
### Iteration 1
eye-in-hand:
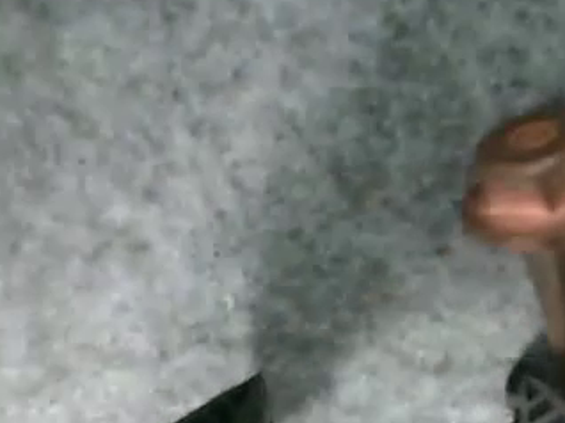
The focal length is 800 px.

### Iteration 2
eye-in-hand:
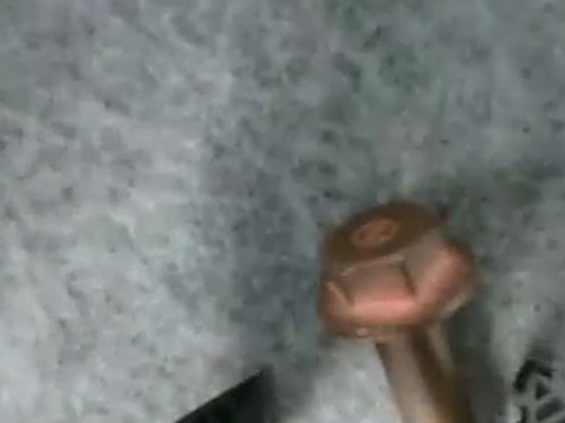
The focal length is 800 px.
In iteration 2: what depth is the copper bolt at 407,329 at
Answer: 0.101 m, roughly.
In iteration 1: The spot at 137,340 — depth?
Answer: Depth: 0.112 m.
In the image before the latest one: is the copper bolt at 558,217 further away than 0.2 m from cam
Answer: No
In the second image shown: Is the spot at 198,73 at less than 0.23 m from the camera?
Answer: Yes
